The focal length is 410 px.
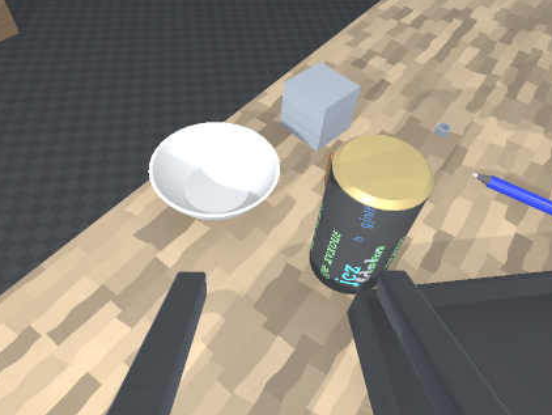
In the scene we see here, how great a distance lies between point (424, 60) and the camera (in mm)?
566

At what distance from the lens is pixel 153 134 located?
146.6cm

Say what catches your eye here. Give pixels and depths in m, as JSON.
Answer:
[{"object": "bowl", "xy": [213, 170], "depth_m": 0.408}, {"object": "nut", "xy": [442, 130], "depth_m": 0.464}, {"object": "cube", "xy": [318, 105], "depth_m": 0.402}, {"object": "can", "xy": [366, 210], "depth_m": 0.249}, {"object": "marker", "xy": [547, 206], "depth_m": 0.400}]

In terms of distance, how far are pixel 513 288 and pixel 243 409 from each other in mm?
231

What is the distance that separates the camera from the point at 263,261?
35.3cm

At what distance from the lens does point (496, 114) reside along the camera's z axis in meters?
0.502

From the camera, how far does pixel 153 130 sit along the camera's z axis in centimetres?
147.9

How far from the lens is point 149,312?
317mm

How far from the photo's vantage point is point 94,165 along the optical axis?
1.356m

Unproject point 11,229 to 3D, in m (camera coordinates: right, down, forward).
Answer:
(-0.767, 0.065, 1.182)

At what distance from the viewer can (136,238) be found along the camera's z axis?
0.358 metres

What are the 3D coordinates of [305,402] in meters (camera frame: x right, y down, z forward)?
(0.021, 0.137, 0.284)
